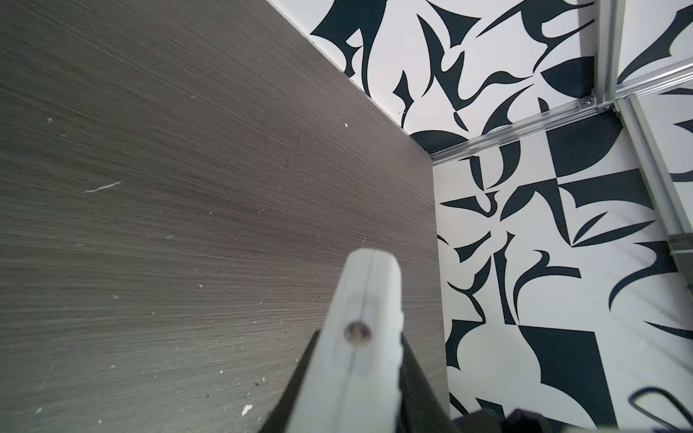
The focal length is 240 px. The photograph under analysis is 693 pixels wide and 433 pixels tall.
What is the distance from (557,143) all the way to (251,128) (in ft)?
2.370

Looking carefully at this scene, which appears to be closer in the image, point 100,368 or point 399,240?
point 100,368

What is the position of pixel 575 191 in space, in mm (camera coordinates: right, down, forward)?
(520, -34, 572)

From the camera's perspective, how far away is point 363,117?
524 millimetres

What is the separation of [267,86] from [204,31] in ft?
0.288

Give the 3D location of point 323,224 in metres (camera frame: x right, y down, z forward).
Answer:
(-0.050, 0.026, 0.383)

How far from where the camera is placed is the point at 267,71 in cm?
35.5

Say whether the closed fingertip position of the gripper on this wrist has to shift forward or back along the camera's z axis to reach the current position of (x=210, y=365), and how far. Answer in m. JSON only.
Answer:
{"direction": "forward", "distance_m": 0.143}

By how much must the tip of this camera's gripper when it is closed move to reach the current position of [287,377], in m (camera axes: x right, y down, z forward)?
(-0.081, 0.143, 0.200)

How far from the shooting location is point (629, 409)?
44.4cm

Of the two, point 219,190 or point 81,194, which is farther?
point 219,190

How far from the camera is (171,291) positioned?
0.740 ft

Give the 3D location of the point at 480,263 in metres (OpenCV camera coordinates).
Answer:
(0.344, 0.147, 0.667)

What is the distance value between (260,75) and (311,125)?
0.322 ft

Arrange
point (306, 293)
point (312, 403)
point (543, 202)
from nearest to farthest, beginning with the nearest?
point (312, 403) < point (306, 293) < point (543, 202)

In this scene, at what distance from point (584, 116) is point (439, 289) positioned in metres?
0.535

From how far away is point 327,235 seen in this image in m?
0.385

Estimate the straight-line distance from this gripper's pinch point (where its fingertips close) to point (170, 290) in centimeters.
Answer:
21.7

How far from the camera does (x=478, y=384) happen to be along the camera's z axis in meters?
0.604

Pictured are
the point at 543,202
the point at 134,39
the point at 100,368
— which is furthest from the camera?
the point at 543,202

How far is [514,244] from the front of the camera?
62.8 centimetres

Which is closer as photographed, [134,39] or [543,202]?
[134,39]

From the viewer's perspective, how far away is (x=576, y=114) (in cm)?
59.5

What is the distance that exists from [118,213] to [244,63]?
229 millimetres

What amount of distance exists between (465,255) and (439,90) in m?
0.424

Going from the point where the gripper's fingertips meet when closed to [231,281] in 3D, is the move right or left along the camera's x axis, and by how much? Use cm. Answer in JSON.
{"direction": "left", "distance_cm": 13.5}

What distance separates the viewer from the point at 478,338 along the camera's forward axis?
627 millimetres
